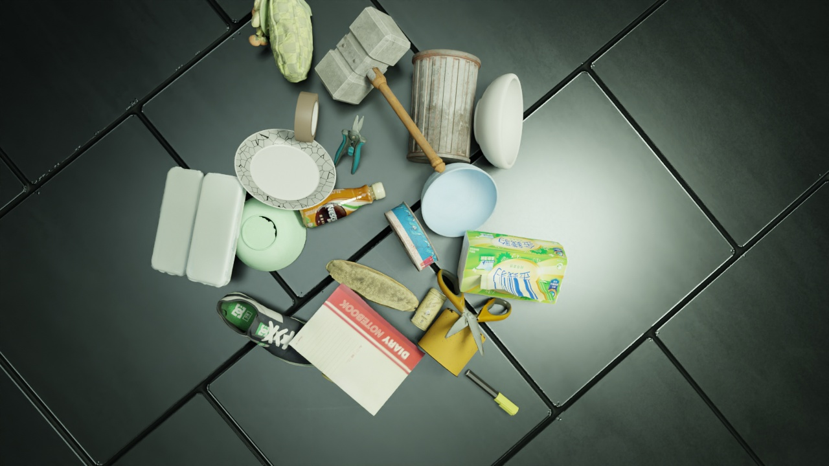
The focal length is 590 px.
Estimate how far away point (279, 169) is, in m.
1.12
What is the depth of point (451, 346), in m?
1.09
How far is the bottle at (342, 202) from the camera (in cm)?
115.0
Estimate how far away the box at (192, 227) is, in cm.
111.4
